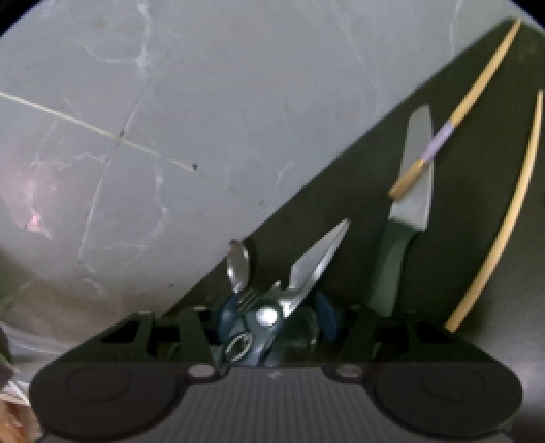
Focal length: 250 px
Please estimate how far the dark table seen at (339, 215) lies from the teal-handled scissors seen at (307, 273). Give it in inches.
about 1.6in
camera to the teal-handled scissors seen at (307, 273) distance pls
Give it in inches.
about 6.1in
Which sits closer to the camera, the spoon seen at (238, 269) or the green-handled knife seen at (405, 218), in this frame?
the green-handled knife
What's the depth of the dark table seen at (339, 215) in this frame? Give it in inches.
about 6.2in
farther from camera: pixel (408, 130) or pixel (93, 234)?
pixel (93, 234)
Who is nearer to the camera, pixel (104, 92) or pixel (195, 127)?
pixel (104, 92)
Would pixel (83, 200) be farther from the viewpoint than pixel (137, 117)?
yes
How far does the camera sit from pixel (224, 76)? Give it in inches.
about 4.4in
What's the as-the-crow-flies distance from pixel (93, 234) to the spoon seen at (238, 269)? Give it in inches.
about 4.9in
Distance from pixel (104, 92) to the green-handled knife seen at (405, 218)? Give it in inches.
about 6.8in
